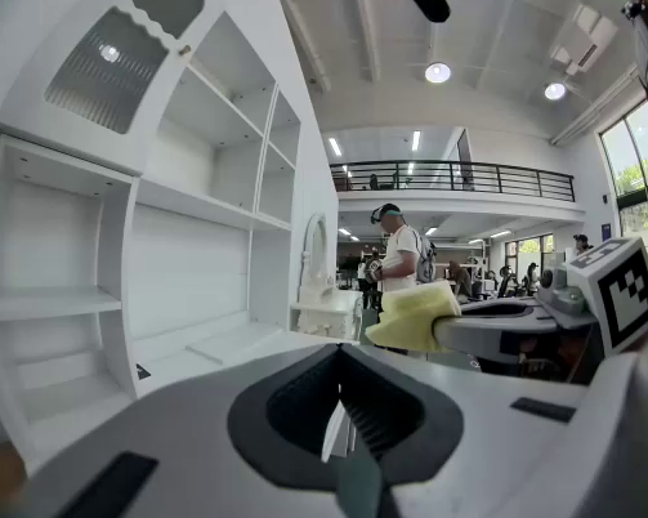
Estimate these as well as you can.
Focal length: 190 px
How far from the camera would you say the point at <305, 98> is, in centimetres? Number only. 159.7
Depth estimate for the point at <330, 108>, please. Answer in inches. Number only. 175.3
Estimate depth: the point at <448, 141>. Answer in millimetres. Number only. 4517
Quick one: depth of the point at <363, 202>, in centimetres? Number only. 449.3
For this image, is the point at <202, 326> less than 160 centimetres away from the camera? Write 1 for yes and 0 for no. 1
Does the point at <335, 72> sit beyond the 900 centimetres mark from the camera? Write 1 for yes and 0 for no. 0
